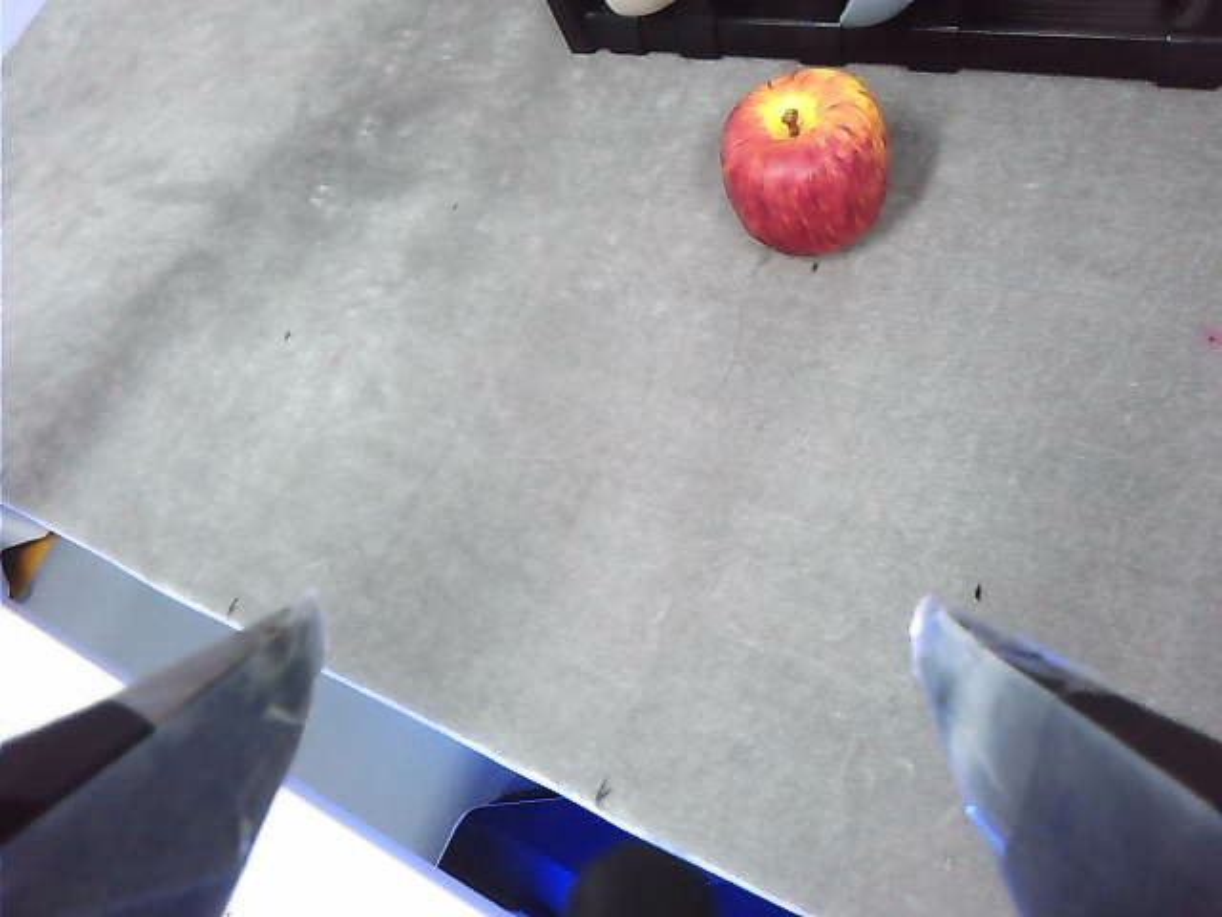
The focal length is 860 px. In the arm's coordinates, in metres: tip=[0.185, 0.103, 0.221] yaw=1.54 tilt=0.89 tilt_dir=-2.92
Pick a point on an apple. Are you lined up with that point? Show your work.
Apple: pixel (804, 138)
Spot straight below the gripper: (795, 789)
Gap right in the picture ≈ 0.034 m
Gap up in the picture ≈ 0.238 m
Picture right, in the arm's axes = (cos(yaw), sin(yaw)) = (cos(1.54), sin(1.54)) = (0.031, 1.000)
Picture up, in the arm's axes = (-sin(yaw), cos(yaw)) = (-1.000, 0.031)
Move = gap right · picture right + gap up · picture up = 0.034 · (0.031, 1.000) + 0.238 · (-1.000, 0.031) = (-0.237, 0.041) m
Goal = tip + move = (0.185, 0.103) + (-0.237, 0.041) = (-0.052, 0.144) m
Length of the move = √((-0.237)² + 0.041²) = 0.241 m
Lined up (within 0.02 m)? 0.241 ≥ 0.02, so no
